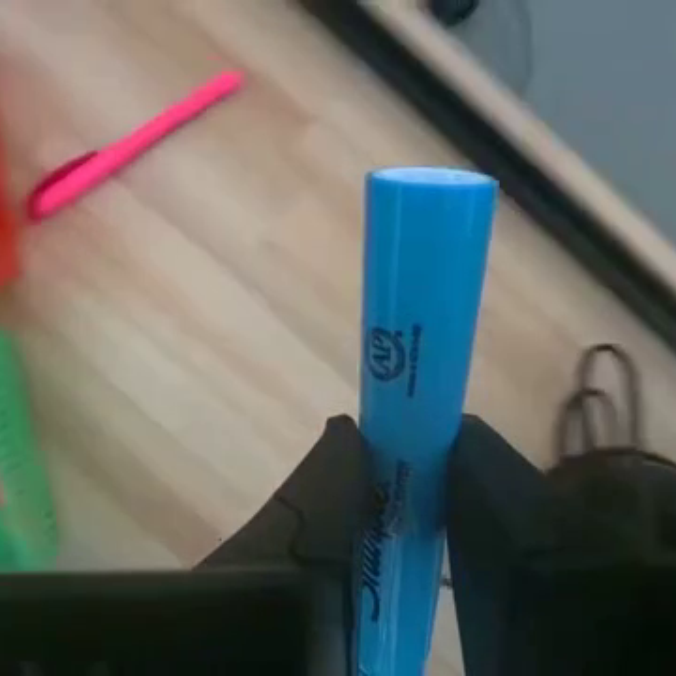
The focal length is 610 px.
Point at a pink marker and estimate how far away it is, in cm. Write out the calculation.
Position in the image: (85, 171)
Edge pixels: (27, 207), (243, 78)
Span in the image = sqrt((243 - 27)^2 + (207 - 78)^2) = 252 px
True span: about 13.6 cm
Depth = focal length * true span / span in the image = 610 * 13.6 / 252 = 32.9 cm
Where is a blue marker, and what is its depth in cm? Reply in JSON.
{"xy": [430, 205], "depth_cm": 7.9}
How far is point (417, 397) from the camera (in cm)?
8.7
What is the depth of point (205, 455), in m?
0.347
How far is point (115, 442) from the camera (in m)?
0.346
